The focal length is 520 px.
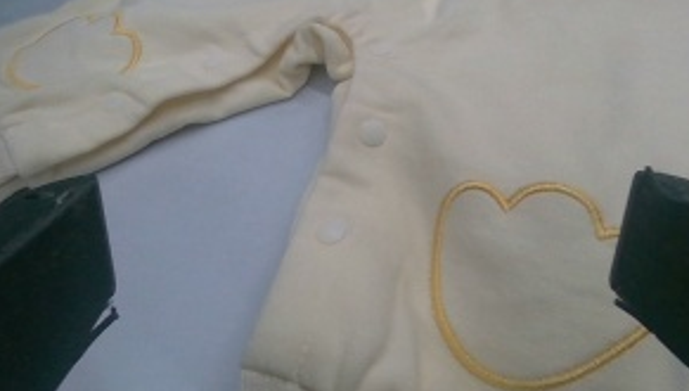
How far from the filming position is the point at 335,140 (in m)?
0.175

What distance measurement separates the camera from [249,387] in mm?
134

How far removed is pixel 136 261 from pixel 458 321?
0.350ft

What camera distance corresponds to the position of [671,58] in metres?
0.211

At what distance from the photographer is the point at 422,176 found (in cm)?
16.9

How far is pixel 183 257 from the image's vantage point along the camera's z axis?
17.1 cm

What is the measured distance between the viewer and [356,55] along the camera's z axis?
7.94 inches

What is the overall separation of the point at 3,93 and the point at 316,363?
0.176 m

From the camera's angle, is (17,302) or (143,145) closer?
(17,302)

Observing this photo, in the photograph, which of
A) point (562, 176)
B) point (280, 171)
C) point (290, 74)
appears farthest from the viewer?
point (290, 74)

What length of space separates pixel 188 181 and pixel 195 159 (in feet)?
0.036

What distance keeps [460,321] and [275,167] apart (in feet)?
0.289

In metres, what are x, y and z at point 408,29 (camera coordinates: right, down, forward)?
(0.026, -0.068, 0.214)

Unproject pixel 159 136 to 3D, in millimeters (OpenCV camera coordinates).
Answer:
(-75, -24, 207)

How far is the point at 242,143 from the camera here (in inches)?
8.00

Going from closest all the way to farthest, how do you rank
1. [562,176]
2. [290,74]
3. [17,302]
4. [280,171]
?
[17,302], [562,176], [280,171], [290,74]

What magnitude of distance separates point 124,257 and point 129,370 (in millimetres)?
42

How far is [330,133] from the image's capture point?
0.192 m

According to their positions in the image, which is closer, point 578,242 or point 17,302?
point 17,302

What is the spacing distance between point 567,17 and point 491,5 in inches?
1.27

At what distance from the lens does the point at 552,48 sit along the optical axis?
210 millimetres

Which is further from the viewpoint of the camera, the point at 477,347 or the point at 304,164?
the point at 304,164

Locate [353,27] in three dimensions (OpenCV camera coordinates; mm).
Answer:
(4, -70, 215)
